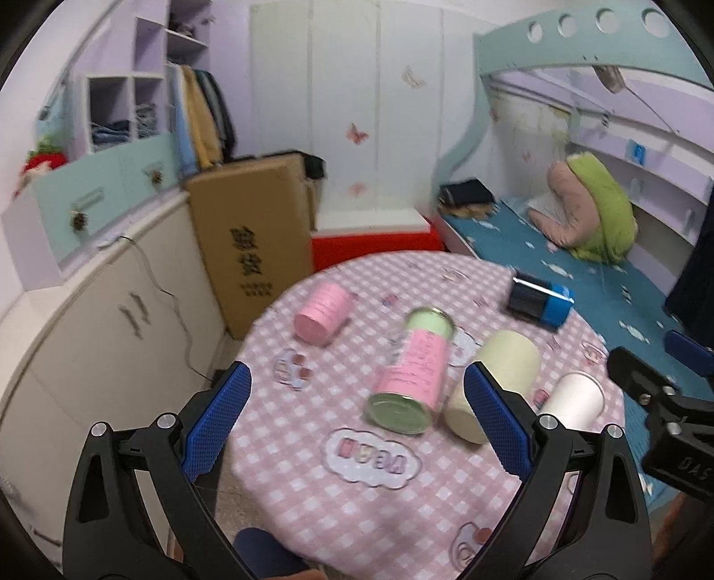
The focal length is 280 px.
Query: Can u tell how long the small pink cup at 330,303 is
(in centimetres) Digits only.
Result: 8.7
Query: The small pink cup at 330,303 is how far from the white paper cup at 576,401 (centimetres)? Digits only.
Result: 31.6
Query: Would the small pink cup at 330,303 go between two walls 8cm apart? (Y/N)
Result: Y.
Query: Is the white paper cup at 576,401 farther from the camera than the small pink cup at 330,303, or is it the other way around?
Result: small pink cup
